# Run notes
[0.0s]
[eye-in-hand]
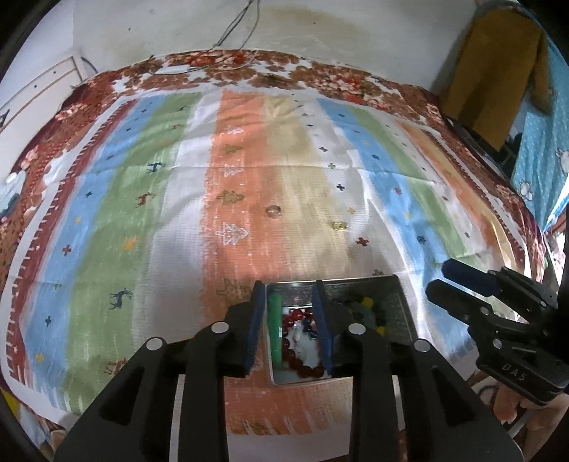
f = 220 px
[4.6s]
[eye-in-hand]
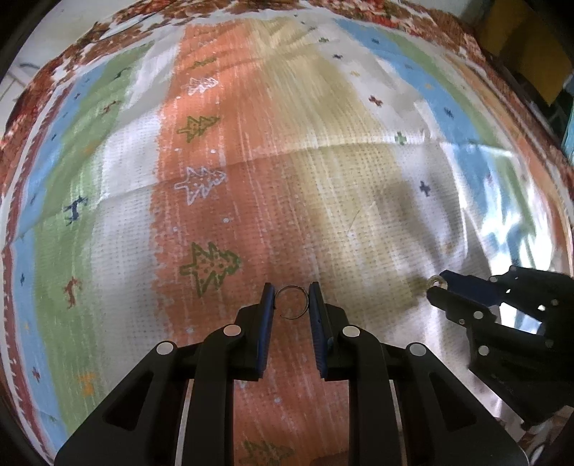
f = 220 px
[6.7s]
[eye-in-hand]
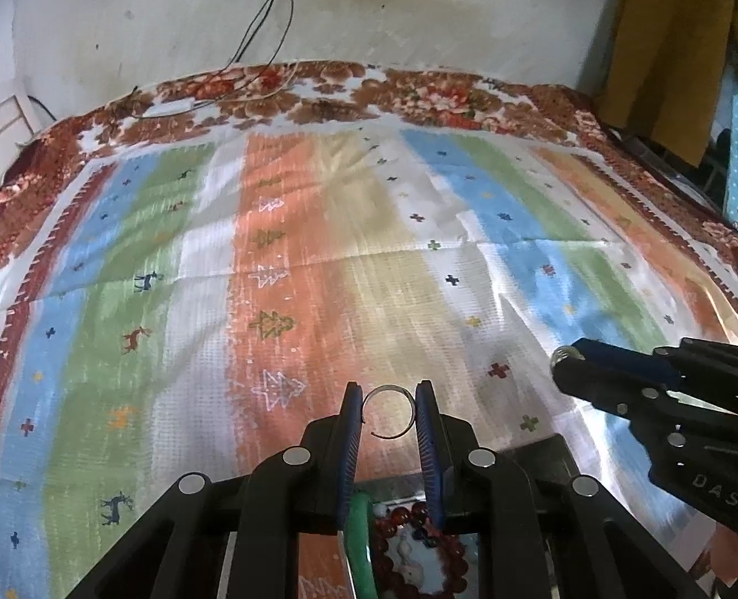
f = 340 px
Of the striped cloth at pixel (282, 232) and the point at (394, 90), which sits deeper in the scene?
The point at (394, 90)
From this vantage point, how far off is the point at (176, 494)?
~6.0 centimetres
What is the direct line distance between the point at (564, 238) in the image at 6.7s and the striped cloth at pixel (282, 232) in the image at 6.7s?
~39.6 centimetres
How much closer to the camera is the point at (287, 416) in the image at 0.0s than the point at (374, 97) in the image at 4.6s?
4.3 centimetres
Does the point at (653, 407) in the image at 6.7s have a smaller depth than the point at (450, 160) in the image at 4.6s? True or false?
True
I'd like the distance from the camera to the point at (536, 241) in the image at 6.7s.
~42.7 centimetres
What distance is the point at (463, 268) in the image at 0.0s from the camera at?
~13.6 centimetres
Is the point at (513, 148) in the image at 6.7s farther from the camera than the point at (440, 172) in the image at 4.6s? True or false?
True
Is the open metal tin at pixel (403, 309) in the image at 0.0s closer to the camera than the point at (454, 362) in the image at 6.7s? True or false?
True
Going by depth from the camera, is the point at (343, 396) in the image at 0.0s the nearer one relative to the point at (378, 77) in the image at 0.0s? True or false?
True
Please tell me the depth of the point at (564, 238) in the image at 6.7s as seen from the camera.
~44.8 centimetres
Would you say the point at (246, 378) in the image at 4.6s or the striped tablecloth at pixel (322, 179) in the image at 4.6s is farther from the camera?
The striped tablecloth at pixel (322, 179) in the image at 4.6s
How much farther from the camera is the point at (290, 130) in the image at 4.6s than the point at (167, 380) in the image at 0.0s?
12.2 centimetres
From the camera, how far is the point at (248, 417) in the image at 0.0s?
~15.1 centimetres
